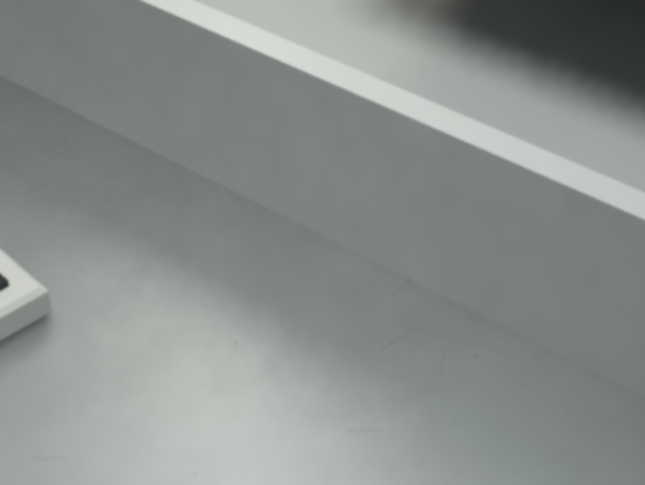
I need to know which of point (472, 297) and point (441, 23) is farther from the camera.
point (441, 23)
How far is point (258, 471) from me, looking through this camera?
around 444 mm
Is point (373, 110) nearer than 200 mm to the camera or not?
no
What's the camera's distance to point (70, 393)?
around 470 mm
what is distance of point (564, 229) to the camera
around 446 mm
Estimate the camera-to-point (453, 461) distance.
around 446 mm
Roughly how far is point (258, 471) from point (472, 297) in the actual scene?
around 107 mm
